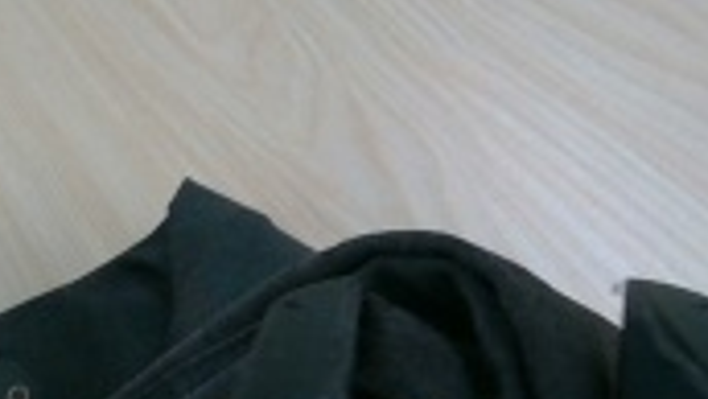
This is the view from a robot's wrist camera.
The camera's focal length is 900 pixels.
Operator: depth from camera for the spot at (121, 355)
In metres, please. Answer in a sentence.
Robot: The distance from the camera to the spot at (121, 355) is 0.275 metres.
Operator: How far is the spot at (100, 203) to the spot at (121, 355)? In metres, please. Answer in a sentence.
Robot: The distance of the spot at (100, 203) from the spot at (121, 355) is about 0.067 metres.
Operator: Is the camera closer to the spot at (232, 252) than to the spot at (88, 117)? Reply YES or NO.
Robot: YES.
Operator: Say how far the spot at (446, 174) is from the spot at (88, 117). In metres, please. Answer in a sentence.
Robot: Taking depth into account, the spot at (446, 174) and the spot at (88, 117) are 0.138 metres apart.
Operator: How far is the spot at (541, 76) located from the spot at (611, 277)? In metres, please. Answer in a sentence.
Robot: The straight-line distance between the spot at (541, 76) and the spot at (611, 277) is 0.089 metres.
Operator: What distance is the spot at (541, 76) from the camera at? In metres, please. Answer in a sentence.
Robot: The camera sees the spot at (541, 76) at a depth of 0.331 metres.
